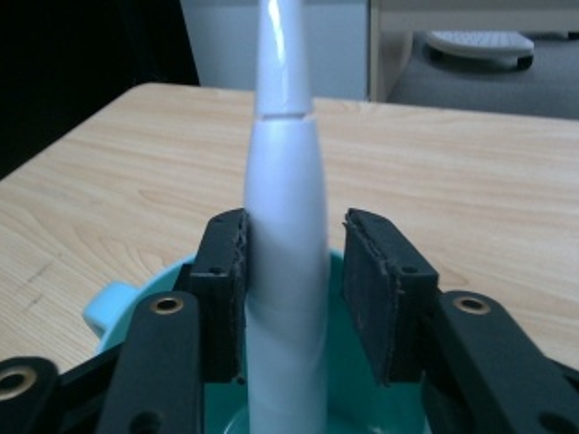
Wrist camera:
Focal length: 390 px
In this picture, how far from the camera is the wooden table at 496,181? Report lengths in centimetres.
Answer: about 28.6 centimetres
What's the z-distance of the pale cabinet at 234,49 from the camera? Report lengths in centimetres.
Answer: about 135.3 centimetres
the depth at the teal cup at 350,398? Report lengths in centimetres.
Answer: about 17.2 centimetres
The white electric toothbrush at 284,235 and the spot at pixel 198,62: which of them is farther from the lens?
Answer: the spot at pixel 198,62
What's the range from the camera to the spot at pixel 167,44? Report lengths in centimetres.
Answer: about 131.3 centimetres
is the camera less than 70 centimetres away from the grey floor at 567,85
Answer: no
